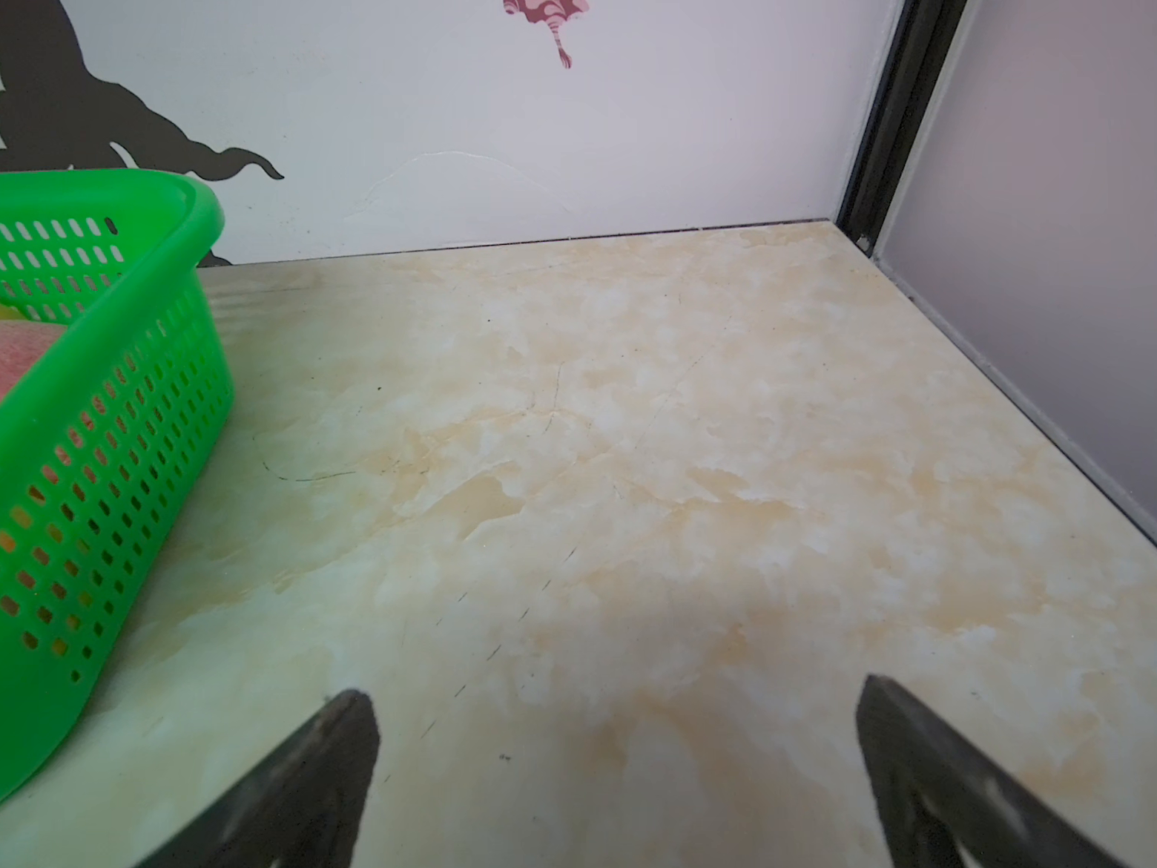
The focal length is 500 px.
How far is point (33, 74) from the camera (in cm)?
33.1
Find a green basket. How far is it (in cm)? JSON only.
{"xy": [50, 505], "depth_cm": 15.0}
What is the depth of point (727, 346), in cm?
31.1
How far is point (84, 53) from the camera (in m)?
0.329
